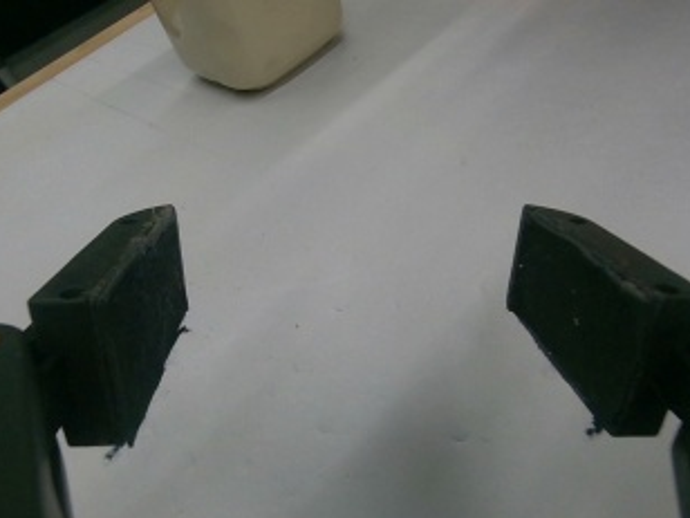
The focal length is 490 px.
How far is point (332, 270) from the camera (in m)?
0.172
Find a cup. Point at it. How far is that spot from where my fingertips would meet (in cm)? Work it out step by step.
Where the fingertips would meet: pixel (344, 248), depth ≈ 10.8 cm
Cup: pixel (252, 39), depth ≈ 23.8 cm
Forward = object depth − fingertip depth = 23.8 − 10.8 = 13.0 cm
Right of the fingertips ≈ -4.0 cm
Down from the fingertips ≈ -10.9 cm
Straight-line distance = √(forward² + right² + down²) = √(13.0² + (-4.0)² + (-10.9)²) = 17.4 cm
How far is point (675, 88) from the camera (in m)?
0.186
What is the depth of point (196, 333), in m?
0.171
